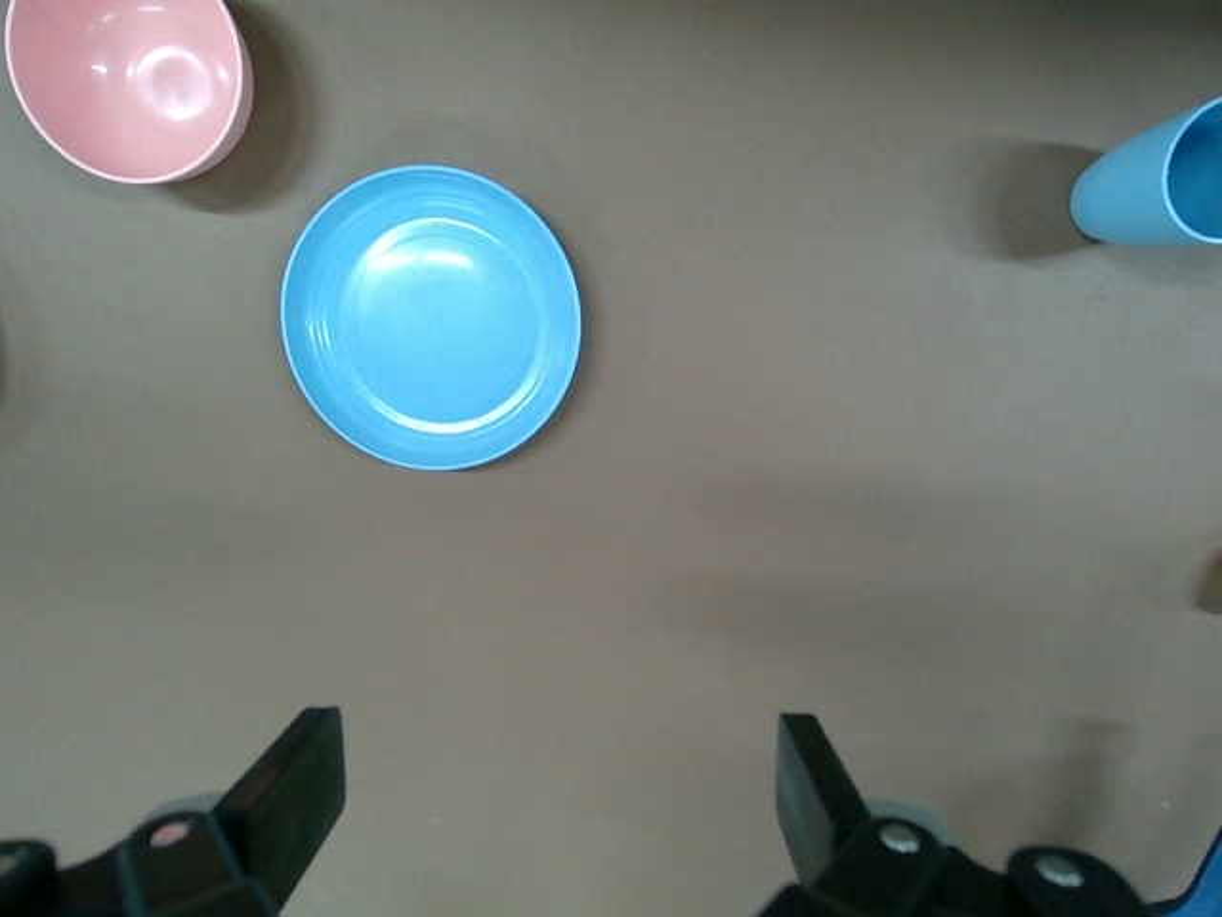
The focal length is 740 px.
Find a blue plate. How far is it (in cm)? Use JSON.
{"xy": [430, 310], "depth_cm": 50.5}
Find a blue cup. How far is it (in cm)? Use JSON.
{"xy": [1152, 191], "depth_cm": 41.1}
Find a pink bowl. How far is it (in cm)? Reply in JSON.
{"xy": [138, 86], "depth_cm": 46.8}
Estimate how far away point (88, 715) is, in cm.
57.0
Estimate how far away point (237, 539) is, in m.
0.542
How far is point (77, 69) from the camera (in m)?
0.453
